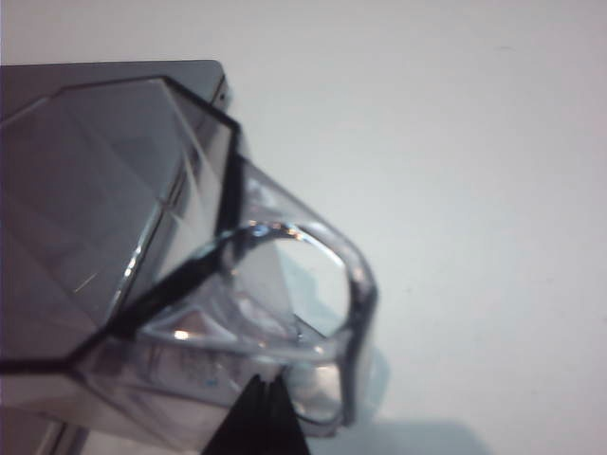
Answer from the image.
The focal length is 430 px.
(1) camera-to-spot at (51, 77) minus camera-to-spot at (380, 338)?
Solution: Roughly 11.4 cm.
(2) Between the spot at (303, 268) and the spot at (6, 154), which is further from where the shot was taken?
Solution: I'd go with the spot at (6, 154).
(3) How far is the spot at (114, 95) from me, looking through this camera?
Solution: I'd estimate 25.7 cm.
(4) The spot at (383, 277) — depth?
Solution: That's 18.3 cm.
(5) I need to know if the spot at (276, 405) is closer than 3.9 cm to the camera.
Solution: no
